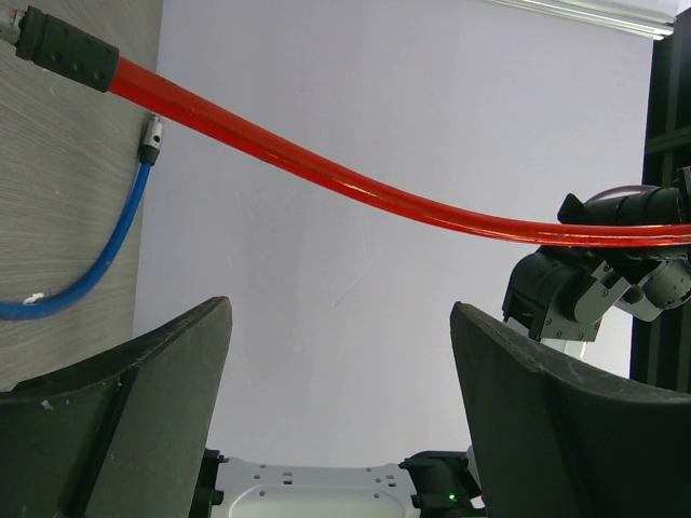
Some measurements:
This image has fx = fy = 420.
Q1. The point at (179, 218) is how far from the camera? (Unit: mm)
A1. 671 mm

Q2. The point at (333, 271) is how far from the camera? (Unit: mm)
A2. 724 mm

Q3. The point at (564, 406) is how far from the camera? (Unit: mm)
A3. 74 mm

Q4. The point at (373, 420) is how far from the camera? (Unit: mm)
A4. 743 mm

Q5. The point at (162, 291) is how far from the camera? (Unit: mm)
A5. 667 mm

Q6. The point at (290, 245) is how far from the camera? (Unit: mm)
A6. 709 mm

